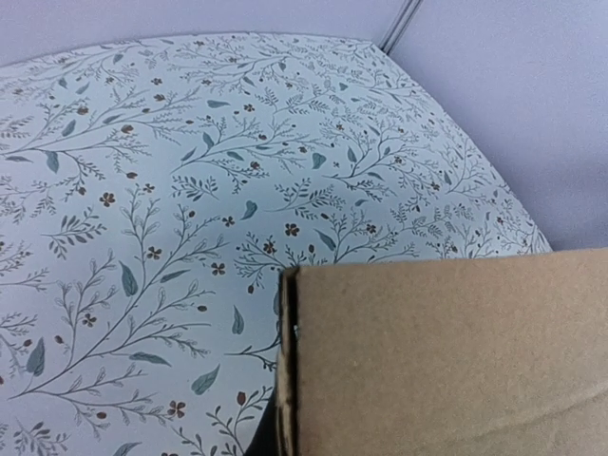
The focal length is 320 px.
Give me the direct distance from the spot at (315, 154) to the cardboard at pixel (446, 362).
Answer:
39.8 centimetres
Is it the cardboard at pixel (446, 362) or the spot at (315, 154) that's closer to the camera?
Answer:
the cardboard at pixel (446, 362)
What is the distance between the spot at (394, 229) and the spot at (167, 165), measured point to point?
Answer:
28.7 centimetres
